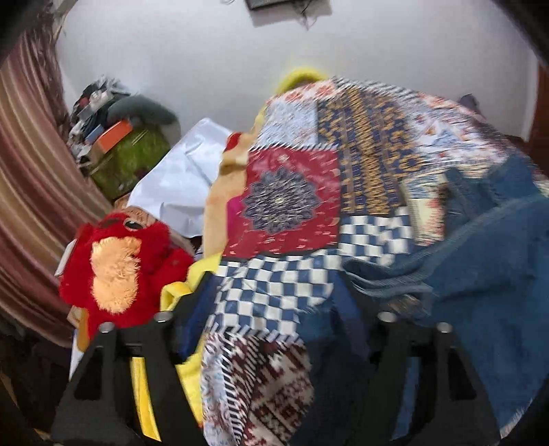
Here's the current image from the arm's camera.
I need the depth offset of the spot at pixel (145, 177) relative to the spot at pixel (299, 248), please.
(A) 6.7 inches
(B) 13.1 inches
(B)
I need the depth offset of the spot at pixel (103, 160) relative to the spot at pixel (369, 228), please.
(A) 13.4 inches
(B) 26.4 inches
(B)
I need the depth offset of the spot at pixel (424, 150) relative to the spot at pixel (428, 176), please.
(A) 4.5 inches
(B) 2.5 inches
(B)
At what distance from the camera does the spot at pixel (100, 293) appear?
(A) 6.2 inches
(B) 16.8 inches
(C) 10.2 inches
(C)
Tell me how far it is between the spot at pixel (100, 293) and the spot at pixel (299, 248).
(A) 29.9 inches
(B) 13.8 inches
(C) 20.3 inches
(B)
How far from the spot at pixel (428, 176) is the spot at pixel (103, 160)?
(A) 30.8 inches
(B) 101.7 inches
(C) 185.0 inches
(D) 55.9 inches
(D)
